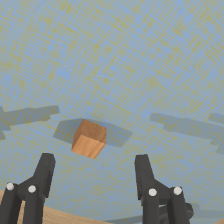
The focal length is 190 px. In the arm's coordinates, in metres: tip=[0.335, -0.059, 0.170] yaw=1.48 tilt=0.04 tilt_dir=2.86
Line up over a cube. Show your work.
Cube: at (89, 139)
Going straight down, the gripper lands at: (98, 98)
Offset right in the picture: about -0.008 m
Offset up in the picture: about -0.029 m
Picture right, in the arm's axes = (cos(yaw), sin(yaw)) = (cos(1.48), sin(1.48)) = (0.091, 0.996)
Picture up, in the arm's axes = (-sin(yaw), cos(yaw)) = (-0.996, 0.091)
Move = offset right * picture right + offset up * picture up = -0.008 * (0.091, 0.996) + (-0.029) * (-0.996, 0.091) = (0.028, -0.011) m
Goal = tip + move = (0.335, -0.059) + (0.028, -0.011) = (0.363, -0.070) m
Length of the move = sqrt(0.028^2 + (-0.011)^2) = 0.030 m
Lined up already (within 0.02 m)? 0.030 >= 0.02, so no
